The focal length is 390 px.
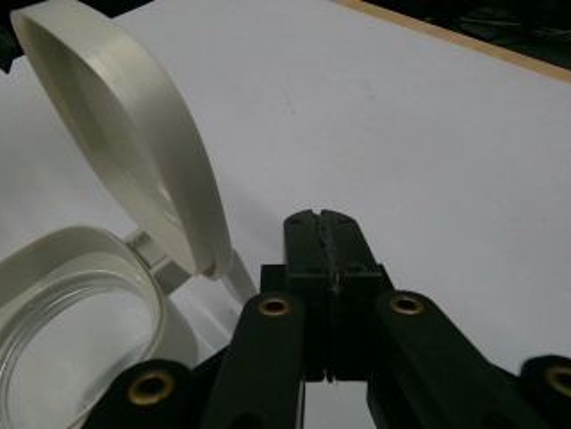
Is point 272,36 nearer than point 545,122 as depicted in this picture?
No

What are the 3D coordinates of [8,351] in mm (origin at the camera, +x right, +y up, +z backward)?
(-111, -55, -153)

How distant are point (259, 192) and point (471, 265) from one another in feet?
0.493

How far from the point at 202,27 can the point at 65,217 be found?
0.285m

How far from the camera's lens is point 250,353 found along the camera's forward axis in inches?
2.37

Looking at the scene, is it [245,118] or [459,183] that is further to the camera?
[245,118]

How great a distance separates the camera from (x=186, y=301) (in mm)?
236

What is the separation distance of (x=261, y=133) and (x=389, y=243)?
5.75 inches

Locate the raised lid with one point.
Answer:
(129, 145)

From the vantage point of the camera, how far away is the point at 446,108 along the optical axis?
13.09 inches

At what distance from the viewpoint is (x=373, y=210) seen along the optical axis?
10.59 inches

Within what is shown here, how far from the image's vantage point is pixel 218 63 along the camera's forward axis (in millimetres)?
402

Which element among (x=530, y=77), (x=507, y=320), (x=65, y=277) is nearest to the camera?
(x=65, y=277)

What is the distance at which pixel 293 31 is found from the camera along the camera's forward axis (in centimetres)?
43.2

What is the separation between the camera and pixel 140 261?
0.144 metres

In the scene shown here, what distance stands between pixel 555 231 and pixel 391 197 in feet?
0.345

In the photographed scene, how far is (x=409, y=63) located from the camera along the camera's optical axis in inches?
14.89

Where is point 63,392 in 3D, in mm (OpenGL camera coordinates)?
(-121, -96, -209)
